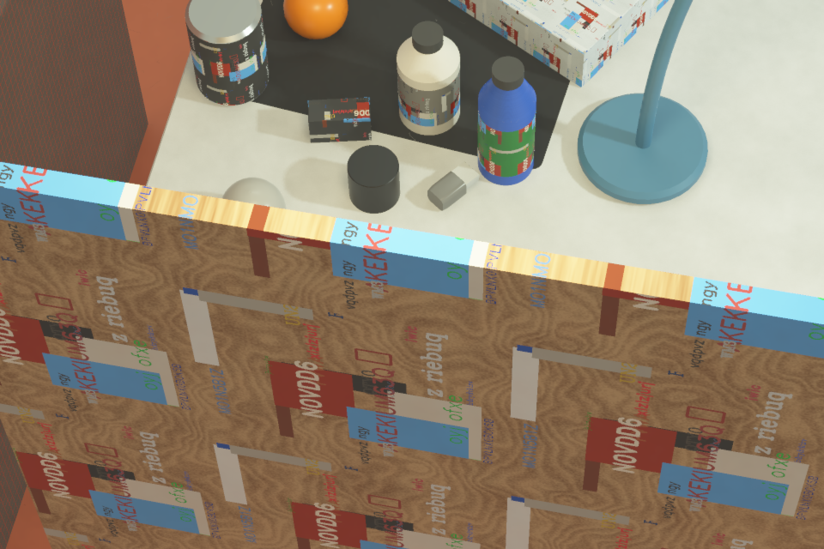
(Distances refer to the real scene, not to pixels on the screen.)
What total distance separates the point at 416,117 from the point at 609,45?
8.32 inches

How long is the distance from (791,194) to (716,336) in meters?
0.665

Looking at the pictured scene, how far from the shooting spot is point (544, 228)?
2.079 meters

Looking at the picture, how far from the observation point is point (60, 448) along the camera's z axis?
1838 millimetres

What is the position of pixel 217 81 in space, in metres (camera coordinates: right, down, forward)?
(-0.191, -0.189, 2.126)

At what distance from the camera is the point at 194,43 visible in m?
2.092

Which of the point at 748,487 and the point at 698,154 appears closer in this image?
the point at 748,487

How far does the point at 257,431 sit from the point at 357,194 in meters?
0.403

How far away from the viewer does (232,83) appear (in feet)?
6.976

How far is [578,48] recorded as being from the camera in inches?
83.50

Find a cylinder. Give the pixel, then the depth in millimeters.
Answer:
(373, 178), 2057 millimeters

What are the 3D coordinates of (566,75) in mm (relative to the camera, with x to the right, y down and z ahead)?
(155, -200, 2166)

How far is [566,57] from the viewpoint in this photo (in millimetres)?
2145

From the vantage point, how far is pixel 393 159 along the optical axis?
206.8 centimetres

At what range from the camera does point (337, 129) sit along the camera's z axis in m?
2.119

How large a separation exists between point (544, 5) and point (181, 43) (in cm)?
120.1

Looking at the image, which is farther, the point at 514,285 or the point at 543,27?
the point at 543,27

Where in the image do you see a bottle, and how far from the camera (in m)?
(506, 123), 2.017 m
